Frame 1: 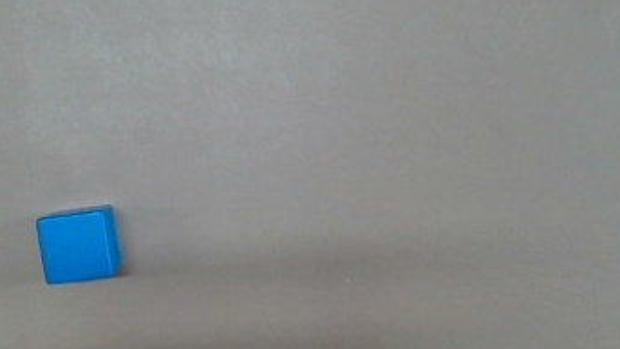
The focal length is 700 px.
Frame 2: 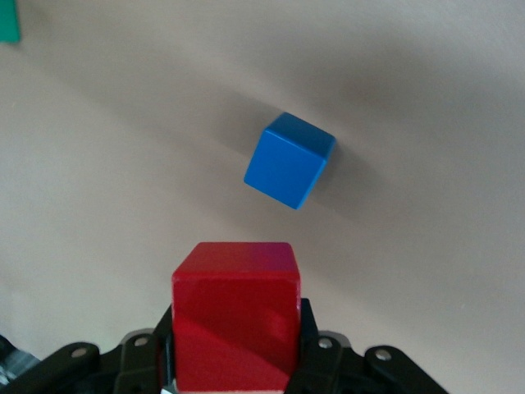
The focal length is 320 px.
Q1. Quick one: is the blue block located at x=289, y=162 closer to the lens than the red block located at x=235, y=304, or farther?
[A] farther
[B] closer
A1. A

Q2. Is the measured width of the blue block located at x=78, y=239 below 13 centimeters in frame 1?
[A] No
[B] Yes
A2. B

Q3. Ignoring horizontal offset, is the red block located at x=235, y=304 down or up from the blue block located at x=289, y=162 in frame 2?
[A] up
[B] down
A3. B

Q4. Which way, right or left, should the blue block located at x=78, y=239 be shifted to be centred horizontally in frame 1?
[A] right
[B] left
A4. A

